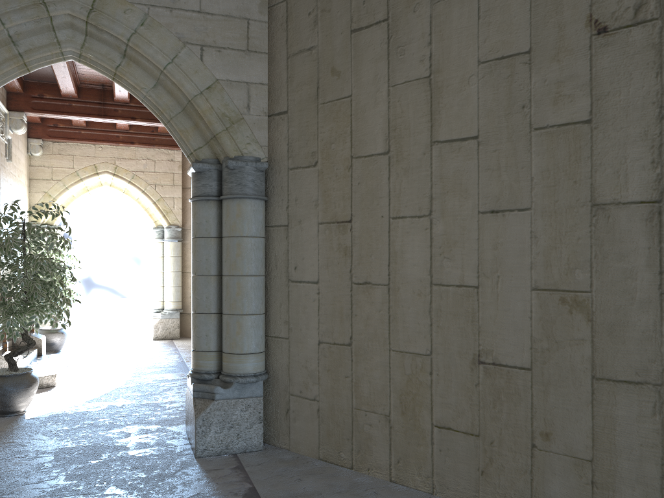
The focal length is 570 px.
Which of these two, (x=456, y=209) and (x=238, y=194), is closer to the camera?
(x=456, y=209)

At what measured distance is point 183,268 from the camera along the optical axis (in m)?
9.21

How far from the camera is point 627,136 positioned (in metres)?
2.20

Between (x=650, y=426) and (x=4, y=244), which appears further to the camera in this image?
(x=4, y=244)

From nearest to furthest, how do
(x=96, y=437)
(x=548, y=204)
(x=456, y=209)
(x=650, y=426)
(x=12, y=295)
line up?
(x=650, y=426), (x=548, y=204), (x=456, y=209), (x=96, y=437), (x=12, y=295)

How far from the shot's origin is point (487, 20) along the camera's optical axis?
2.58m

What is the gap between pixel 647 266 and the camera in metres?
2.16

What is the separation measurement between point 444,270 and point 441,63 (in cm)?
99

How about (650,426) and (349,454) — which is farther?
(349,454)

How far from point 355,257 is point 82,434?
7.29 ft

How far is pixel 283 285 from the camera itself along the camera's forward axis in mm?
3489

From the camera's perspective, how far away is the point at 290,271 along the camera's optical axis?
3.45 metres

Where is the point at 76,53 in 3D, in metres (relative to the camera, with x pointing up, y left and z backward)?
(1.27, 1.46, -3.29)

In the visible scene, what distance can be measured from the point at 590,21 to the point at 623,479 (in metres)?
1.80

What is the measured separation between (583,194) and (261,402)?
2130 mm

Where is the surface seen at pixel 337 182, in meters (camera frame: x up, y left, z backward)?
(0.52, -0.03, -3.19)

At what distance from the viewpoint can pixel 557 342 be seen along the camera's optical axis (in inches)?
93.7

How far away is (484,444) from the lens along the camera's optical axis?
2604mm

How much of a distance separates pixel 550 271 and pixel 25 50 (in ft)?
9.79

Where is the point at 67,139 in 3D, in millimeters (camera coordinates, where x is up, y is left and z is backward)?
(1965, 3809, -8259)

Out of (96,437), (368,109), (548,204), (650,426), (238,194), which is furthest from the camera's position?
(96,437)

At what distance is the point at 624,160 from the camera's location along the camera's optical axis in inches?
86.8

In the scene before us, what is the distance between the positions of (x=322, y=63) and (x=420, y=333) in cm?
162
